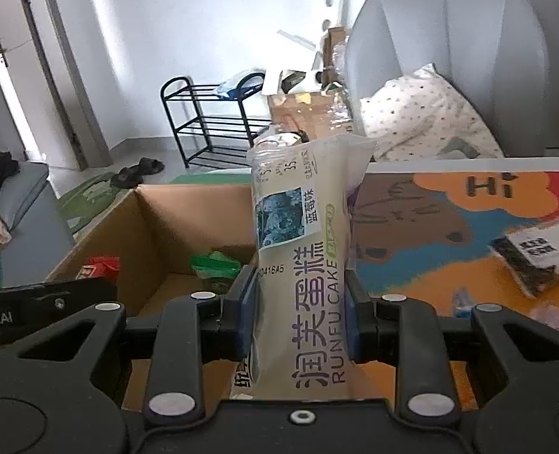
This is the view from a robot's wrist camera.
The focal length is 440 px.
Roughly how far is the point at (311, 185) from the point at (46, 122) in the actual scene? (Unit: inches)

Roughly 135.7 inches.

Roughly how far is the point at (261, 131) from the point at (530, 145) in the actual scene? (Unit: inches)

Roughly 59.7 inches.

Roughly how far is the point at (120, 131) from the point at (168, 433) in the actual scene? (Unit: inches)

Roughly 128.3 inches.

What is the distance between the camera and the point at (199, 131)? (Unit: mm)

Somewhere near 2669 millimetres.

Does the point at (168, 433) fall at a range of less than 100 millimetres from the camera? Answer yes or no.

Yes.

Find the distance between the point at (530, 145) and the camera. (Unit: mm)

It's 845 millimetres away.

